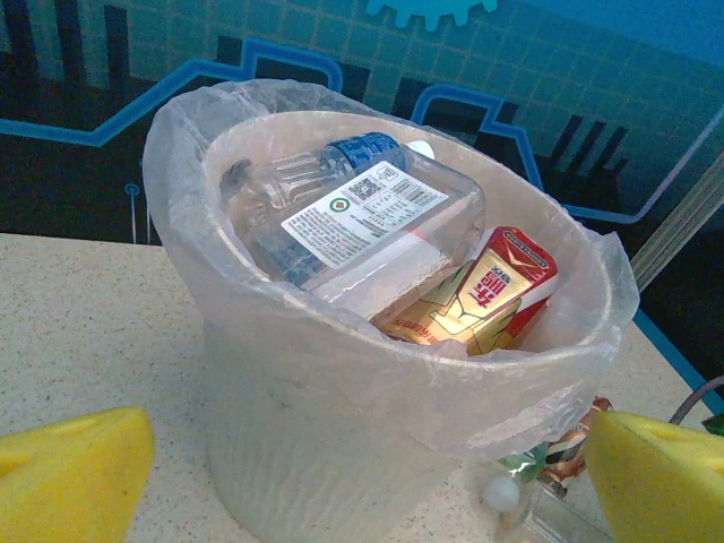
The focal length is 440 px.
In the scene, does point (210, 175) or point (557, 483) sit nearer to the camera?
point (210, 175)

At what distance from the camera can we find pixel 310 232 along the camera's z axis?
0.252 meters

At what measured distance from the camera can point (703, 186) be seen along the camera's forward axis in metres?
0.737

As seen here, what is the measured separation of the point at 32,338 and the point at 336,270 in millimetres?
410

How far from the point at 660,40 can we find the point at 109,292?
770 mm

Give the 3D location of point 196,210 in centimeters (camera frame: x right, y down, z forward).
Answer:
(-7.6, -2.8, 20.2)

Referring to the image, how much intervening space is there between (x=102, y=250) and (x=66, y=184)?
9.2cm

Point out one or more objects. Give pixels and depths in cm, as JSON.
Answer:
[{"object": "translucent whitish bin", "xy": [318, 454], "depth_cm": 25.0}]

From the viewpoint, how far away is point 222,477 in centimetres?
35.3

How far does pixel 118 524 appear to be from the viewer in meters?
0.083

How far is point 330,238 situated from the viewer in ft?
0.814

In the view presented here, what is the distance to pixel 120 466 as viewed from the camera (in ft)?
0.272

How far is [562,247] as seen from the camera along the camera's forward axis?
31.0 cm

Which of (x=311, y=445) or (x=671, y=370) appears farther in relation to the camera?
(x=671, y=370)

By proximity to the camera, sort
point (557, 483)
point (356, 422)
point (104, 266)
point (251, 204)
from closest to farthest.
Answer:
1. point (356, 422)
2. point (251, 204)
3. point (557, 483)
4. point (104, 266)

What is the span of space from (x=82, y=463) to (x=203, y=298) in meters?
0.127

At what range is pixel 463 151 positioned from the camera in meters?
0.379

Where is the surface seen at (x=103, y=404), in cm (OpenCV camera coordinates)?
(-25.3, 13.1, 42.7)
